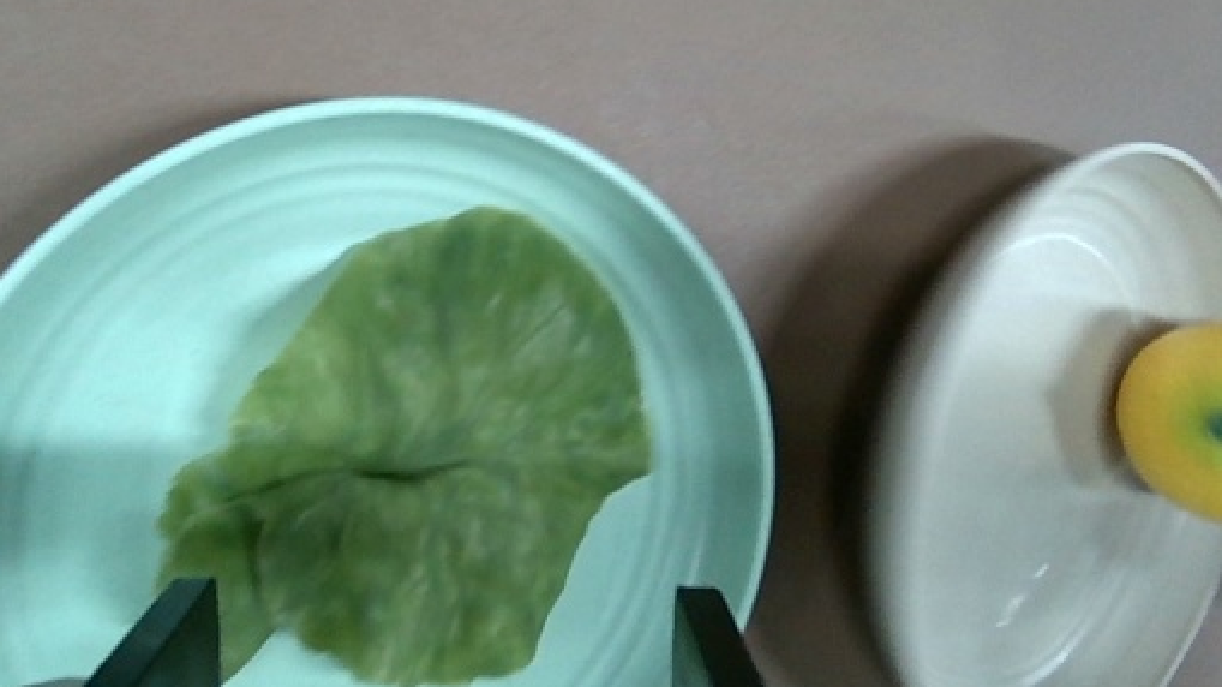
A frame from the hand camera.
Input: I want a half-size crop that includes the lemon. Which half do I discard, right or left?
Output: Left
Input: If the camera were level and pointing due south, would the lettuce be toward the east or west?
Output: East
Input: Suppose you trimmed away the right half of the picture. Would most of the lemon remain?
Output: No
